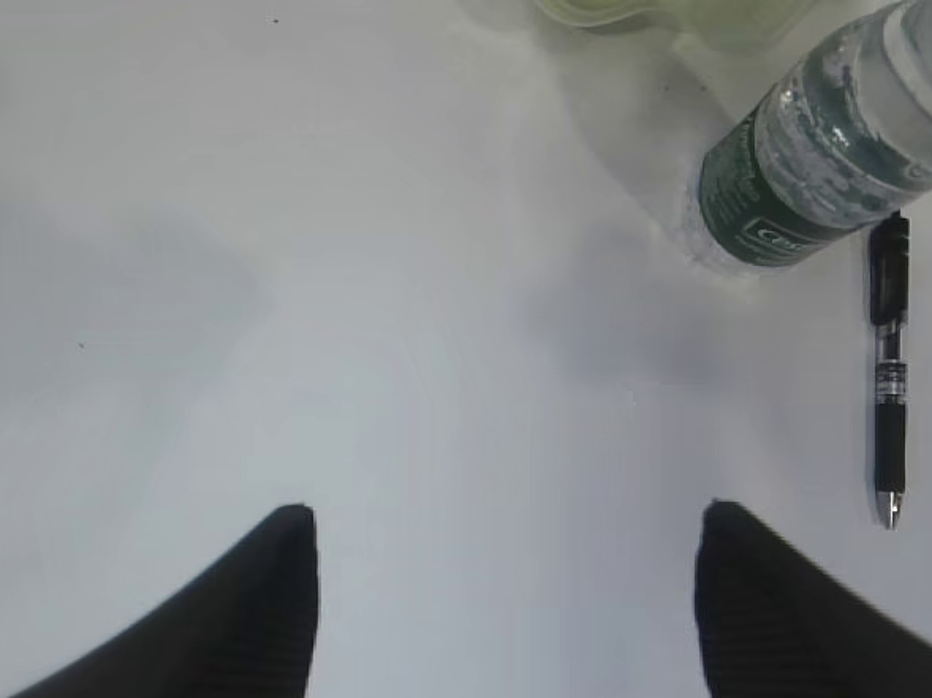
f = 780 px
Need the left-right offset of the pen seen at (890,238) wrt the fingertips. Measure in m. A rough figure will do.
Best guess: 0.17 metres to the right.
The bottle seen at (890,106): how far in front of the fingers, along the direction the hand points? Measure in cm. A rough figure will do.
Approximately 13 centimetres.
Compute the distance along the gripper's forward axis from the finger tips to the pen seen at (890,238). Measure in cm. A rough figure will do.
Approx. 25 centimetres.
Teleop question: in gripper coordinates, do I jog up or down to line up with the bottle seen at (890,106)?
Move the gripper up.
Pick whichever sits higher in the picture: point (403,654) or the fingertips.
The fingertips are higher in the picture.
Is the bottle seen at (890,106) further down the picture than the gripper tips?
No.
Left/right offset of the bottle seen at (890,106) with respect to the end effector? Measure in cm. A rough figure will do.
11 centimetres to the right, more or less.
